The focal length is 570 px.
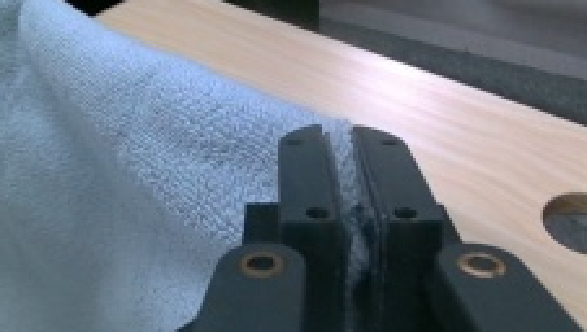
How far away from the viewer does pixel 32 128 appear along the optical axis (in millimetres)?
217

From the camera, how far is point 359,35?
1.832 meters

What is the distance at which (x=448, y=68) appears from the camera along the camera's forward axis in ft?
5.313

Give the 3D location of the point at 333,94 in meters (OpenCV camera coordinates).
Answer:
(0.033, -0.060, 0.468)

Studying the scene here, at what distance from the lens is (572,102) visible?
143.0cm

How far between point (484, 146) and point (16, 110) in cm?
30.1

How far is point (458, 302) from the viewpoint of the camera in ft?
0.211

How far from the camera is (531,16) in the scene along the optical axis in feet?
5.685

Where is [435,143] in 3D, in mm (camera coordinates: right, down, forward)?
(102, -16, 407)

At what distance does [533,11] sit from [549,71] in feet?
1.014

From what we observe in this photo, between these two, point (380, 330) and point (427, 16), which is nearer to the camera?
point (380, 330)

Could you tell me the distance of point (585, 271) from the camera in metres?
0.314

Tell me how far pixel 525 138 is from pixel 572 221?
3.06 inches

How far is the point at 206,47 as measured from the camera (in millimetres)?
558

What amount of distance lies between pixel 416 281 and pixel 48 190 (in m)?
0.168

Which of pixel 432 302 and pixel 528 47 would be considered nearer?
pixel 432 302

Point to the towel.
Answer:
(61, 169)

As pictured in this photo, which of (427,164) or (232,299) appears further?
(427,164)
